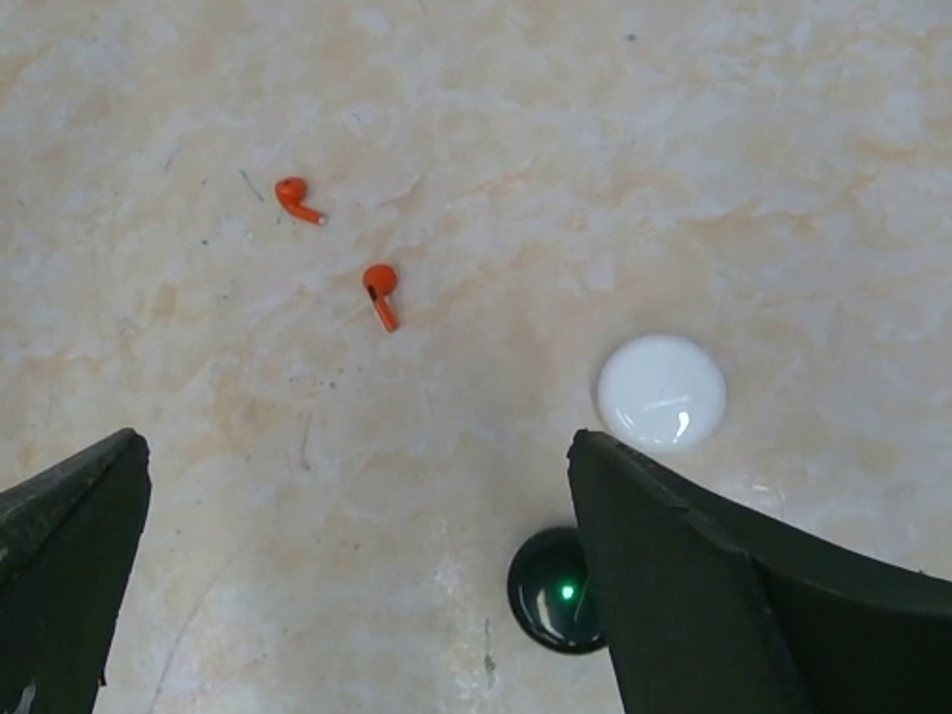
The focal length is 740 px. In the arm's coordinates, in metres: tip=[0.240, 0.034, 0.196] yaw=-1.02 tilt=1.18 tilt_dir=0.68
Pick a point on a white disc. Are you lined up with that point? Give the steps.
White disc: at (660, 389)
Spot straight below the gripper: (495, 505)
Offset right in the image ~ 0.071 m
Offset up in the image ~ 0.043 m
Image right, in the arm's axes = (cos(yaw), sin(yaw)) = (cos(-1.02), sin(-1.02)) = (0.523, -0.852)
Image up, in the arm's axes = (-sin(yaw), cos(yaw)) = (0.852, 0.523)
Move = offset right * image right + offset up * image up = 0.071 * (0.523, -0.852) + 0.043 * (0.852, 0.523) = (0.074, -0.038) m
Target = tip + move = (0.240, 0.034) + (0.074, -0.038) = (0.314, -0.004) m
Length of the move = sqrt(0.074**2 + (-0.038)**2) = 0.083 m
Lined up (within 0.02 m)? 0.083 >= 0.02, so no
